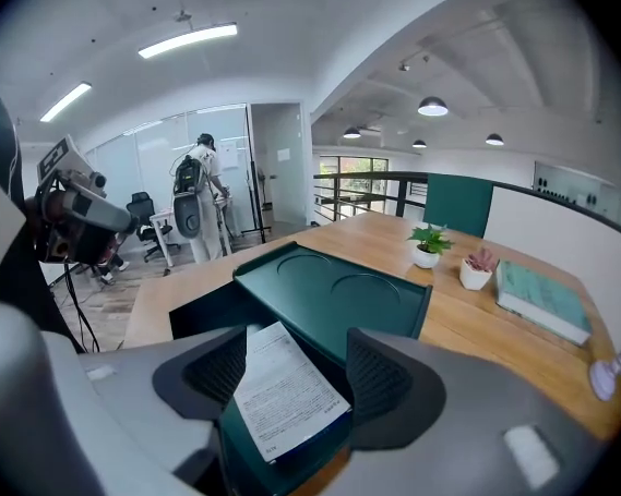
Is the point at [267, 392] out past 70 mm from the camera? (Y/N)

Y.

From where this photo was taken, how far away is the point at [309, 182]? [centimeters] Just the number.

298.8

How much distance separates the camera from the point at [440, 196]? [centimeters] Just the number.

82.4

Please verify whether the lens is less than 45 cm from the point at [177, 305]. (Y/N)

Y.

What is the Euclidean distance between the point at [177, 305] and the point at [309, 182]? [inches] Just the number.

120.5

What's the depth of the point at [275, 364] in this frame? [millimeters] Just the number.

153

